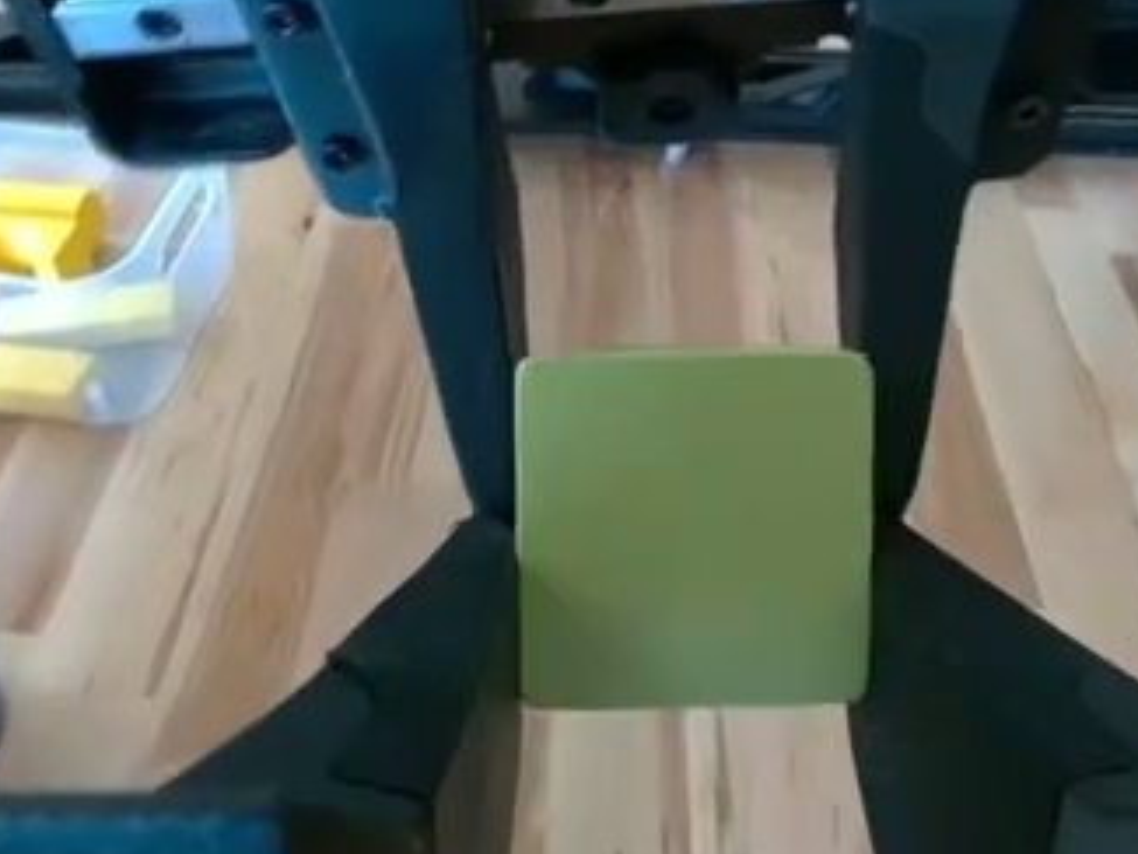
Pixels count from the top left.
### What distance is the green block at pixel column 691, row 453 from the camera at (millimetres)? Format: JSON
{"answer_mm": 95}

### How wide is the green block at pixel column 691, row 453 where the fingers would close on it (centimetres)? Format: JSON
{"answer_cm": 2.9}

